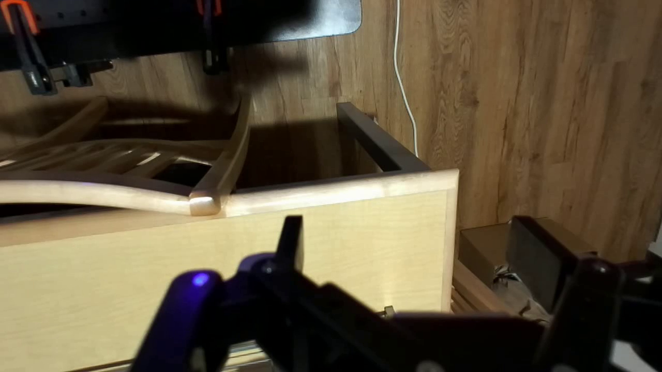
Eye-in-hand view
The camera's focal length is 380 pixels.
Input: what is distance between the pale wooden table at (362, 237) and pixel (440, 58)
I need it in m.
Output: 1.06 meters
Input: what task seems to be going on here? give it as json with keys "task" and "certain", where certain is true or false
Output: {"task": "unclear, the gripper is over a pale wooden surface and isn't clearly holding anything", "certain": false}
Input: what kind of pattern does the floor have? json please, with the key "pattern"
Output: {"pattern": "wood grain"}
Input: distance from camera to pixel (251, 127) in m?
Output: 1.42 meters
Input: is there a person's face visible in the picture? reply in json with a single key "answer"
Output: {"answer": "no"}
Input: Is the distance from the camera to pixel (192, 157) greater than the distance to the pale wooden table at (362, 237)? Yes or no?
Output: yes
